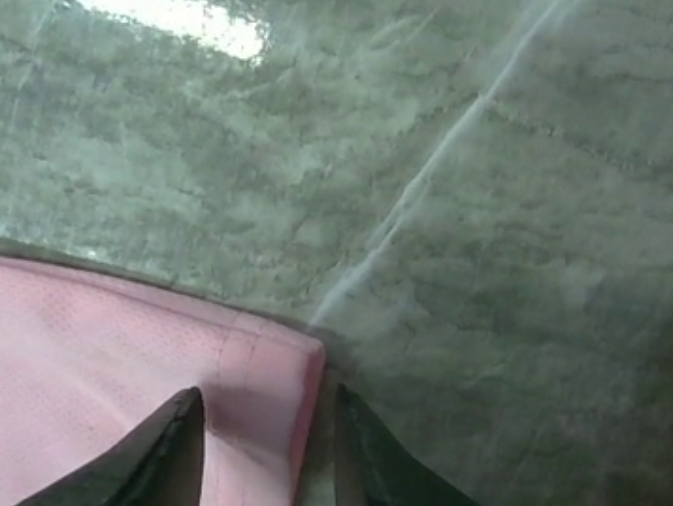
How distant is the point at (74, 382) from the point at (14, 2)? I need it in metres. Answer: 0.079
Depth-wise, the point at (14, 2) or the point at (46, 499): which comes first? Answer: point at (46, 499)
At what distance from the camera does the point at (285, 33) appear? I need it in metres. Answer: 0.138
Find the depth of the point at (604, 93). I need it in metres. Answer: 0.135
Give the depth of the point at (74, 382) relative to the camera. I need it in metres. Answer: 0.160
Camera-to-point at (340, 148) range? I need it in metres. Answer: 0.142
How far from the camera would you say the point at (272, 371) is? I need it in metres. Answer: 0.153
